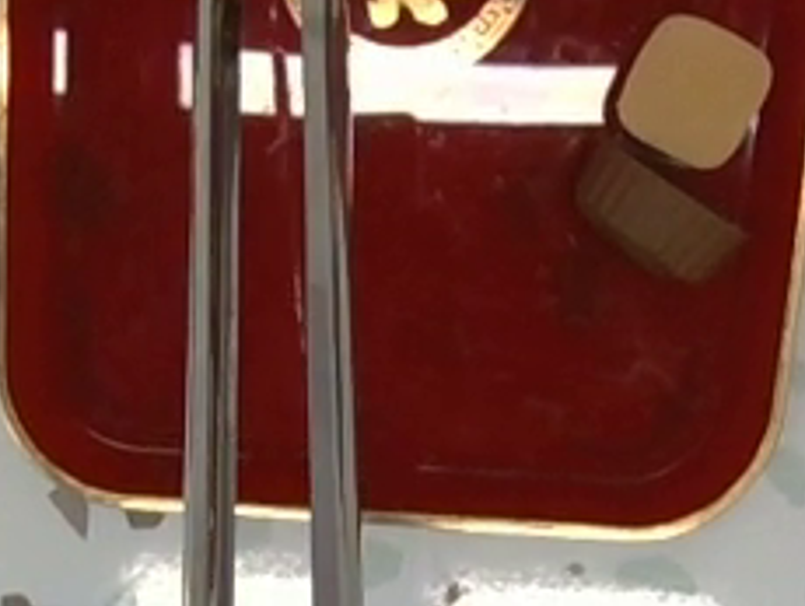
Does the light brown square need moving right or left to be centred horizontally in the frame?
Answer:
left
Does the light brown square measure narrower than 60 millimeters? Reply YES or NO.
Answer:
YES.
